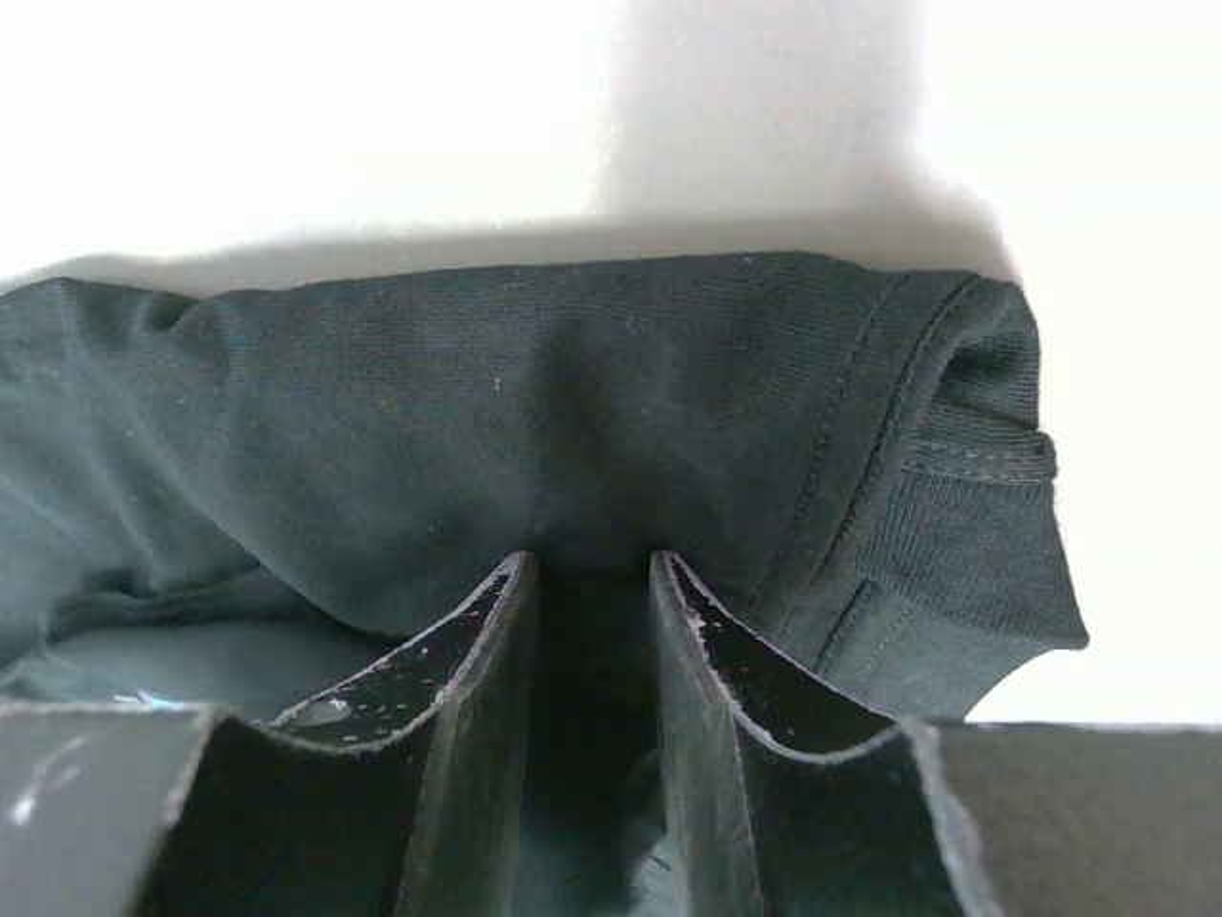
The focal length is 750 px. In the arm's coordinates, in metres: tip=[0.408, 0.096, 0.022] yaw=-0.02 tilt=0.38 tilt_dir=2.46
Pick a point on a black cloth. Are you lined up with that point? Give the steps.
Black cloth: at (256, 482)
Going straight down, the gripper lands at: (592, 566)
Offset right in the image ≈ -0.069 m
Offset up in the image ≈ 0.011 m
Image right, in the arm's axes = (cos(yaw), sin(yaw)) = (cos(-0.02), sin(-0.02)) = (1.000, -0.020)
Image up, in the arm's axes = (-sin(yaw), cos(yaw)) = (0.020, 1.000)
Move = offset right × image right + offset up × image up = -0.069 × (1.000, -0.020) + 0.011 × (0.020, 1.000) = (-0.069, 0.012) m
Goal = tip + move = (0.408, 0.096) + (-0.069, 0.012) = (0.339, 0.108) m
Length of the move = √((-0.069)² + 0.012²) = 0.070 m
Lined up (within 0.02 m)? 0.070 ≥ 0.02, so no
